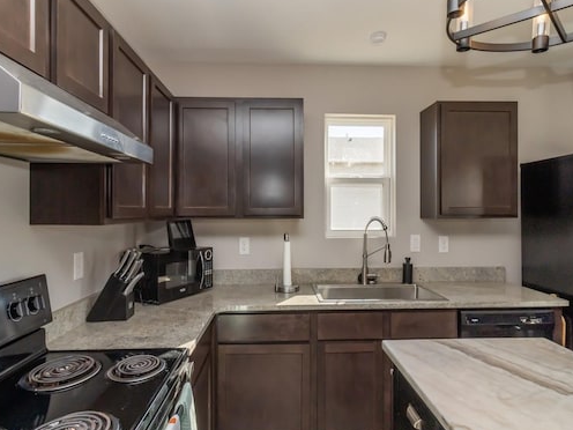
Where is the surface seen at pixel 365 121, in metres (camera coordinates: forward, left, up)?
(2.84, -0.62, 0.72)

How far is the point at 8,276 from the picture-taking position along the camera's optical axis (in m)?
1.38

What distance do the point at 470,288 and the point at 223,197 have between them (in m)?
1.81

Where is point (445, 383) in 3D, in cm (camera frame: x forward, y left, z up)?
(105, -47, -49)

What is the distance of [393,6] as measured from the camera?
200 cm

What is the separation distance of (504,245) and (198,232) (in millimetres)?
2351

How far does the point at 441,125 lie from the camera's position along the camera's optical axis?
2.43 metres

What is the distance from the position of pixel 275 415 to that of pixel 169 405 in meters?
1.13

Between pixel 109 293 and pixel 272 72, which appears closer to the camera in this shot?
pixel 109 293

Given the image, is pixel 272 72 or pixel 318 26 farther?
pixel 272 72

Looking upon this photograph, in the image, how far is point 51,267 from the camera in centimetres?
163

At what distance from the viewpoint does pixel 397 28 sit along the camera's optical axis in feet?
7.31

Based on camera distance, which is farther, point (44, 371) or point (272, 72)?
point (272, 72)

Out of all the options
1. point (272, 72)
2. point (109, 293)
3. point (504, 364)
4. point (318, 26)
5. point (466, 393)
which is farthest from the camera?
point (272, 72)

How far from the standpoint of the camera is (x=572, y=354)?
4.12ft

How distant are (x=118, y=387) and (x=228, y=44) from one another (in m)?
2.13

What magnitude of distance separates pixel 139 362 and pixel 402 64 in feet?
8.53

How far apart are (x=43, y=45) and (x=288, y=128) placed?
1501 mm

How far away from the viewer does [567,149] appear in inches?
111

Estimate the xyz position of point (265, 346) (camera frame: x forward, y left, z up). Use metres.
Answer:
(2.08, 0.12, -0.76)

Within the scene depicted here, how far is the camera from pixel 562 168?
2263mm

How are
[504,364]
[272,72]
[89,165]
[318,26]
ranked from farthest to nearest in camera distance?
[272,72], [318,26], [89,165], [504,364]

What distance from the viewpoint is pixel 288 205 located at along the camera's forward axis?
2.42 metres
